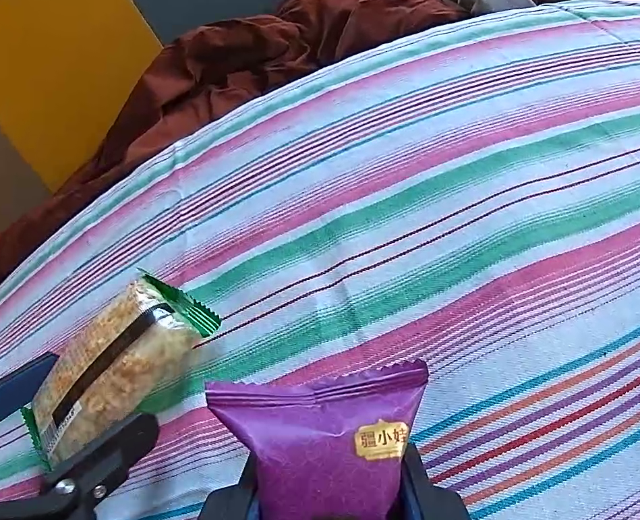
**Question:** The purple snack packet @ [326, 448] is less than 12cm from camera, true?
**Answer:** yes

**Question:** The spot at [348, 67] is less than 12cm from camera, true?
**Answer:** no

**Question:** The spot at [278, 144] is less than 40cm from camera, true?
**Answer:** yes

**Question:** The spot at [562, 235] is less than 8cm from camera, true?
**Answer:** no

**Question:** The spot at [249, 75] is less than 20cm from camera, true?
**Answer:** no

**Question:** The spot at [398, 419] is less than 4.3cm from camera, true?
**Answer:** no

